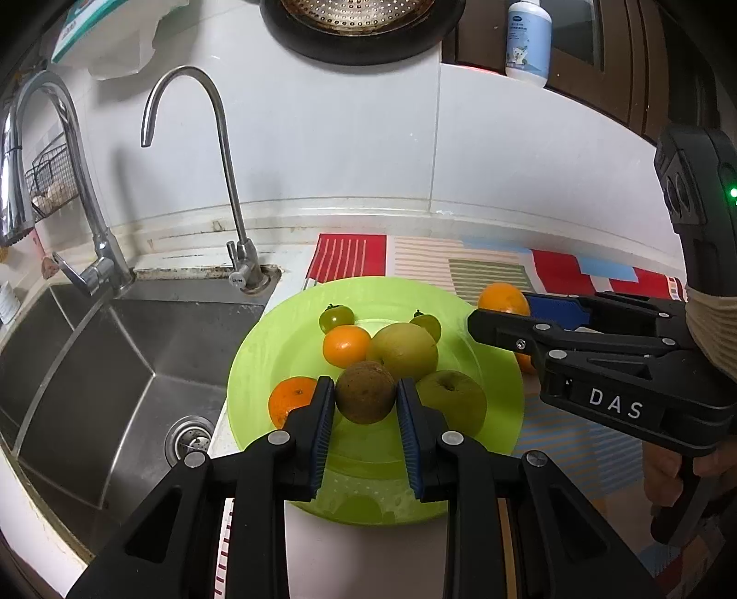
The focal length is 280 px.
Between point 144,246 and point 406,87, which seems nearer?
point 406,87

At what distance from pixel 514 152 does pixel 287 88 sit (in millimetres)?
294

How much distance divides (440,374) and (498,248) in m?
0.26

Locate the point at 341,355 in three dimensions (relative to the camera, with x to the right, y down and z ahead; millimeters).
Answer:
(-17, 30, 201)

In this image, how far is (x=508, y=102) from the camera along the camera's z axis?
23.9 centimetres

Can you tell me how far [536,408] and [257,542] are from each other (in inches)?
8.62

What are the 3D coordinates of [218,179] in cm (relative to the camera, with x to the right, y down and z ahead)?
(-20.9, -19.1, 33.2)

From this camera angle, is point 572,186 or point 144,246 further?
point 144,246

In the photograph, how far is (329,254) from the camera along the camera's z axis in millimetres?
336

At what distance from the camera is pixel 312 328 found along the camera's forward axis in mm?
242

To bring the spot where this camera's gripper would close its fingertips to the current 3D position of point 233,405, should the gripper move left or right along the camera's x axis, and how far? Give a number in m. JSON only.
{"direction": "left", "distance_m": 0.090}

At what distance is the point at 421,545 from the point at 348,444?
0.08 m

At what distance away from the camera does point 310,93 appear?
0.840ft

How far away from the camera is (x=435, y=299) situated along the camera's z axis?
0.26m

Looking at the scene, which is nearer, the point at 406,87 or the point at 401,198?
the point at 406,87

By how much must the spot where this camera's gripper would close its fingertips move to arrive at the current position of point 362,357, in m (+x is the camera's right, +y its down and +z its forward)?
(-0.002, -0.003, 0.069)

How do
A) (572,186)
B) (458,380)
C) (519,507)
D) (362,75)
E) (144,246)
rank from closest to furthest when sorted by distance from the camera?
(519,507) < (458,380) < (362,75) < (572,186) < (144,246)

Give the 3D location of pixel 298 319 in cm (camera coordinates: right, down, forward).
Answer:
(-5.9, 0.6, 24.3)

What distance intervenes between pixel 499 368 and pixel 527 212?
26.4 cm

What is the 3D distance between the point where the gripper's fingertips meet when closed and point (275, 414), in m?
0.06

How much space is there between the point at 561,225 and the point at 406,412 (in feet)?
1.34

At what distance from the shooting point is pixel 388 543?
123mm

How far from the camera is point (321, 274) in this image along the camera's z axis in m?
0.30

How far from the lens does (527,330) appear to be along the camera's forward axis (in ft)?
0.38

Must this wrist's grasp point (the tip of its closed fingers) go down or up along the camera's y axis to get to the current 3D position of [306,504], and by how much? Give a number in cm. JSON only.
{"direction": "down", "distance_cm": 7.0}

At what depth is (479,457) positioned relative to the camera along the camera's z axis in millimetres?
65

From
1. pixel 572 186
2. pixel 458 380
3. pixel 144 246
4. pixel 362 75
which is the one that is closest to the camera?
pixel 458 380
